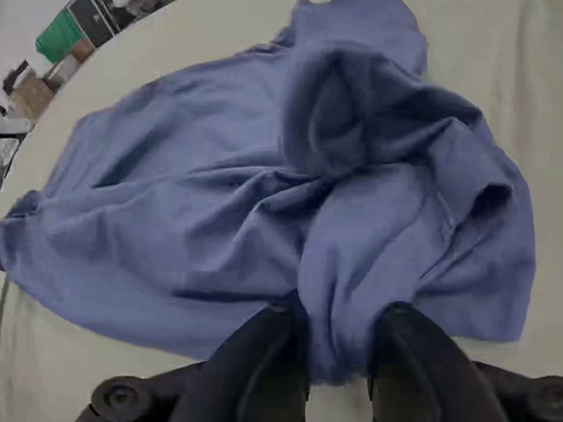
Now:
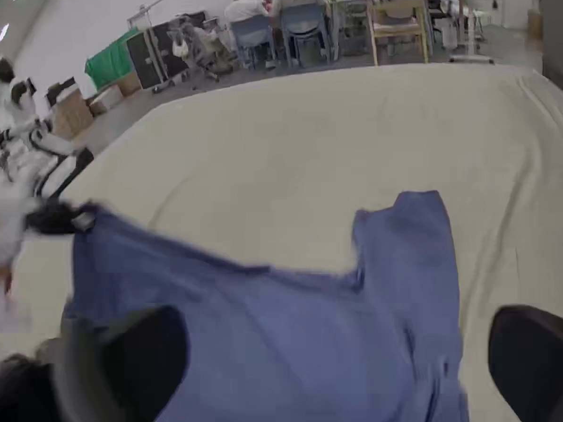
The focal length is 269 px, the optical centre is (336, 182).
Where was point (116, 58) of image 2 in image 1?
[64, 26]
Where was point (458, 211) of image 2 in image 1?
[444, 31]
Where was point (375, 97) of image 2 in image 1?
out of view
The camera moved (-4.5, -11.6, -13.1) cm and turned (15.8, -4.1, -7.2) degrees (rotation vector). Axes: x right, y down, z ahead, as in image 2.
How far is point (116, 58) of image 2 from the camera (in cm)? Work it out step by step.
In image 1: (64, 26)
Lens distortion: too large to triangulate
Depth by eye ≈ 571.0 cm
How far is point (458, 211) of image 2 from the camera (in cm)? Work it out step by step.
In image 1: (444, 31)
Lens distortion: too large to triangulate
Depth by eye ≈ 39.1 cm
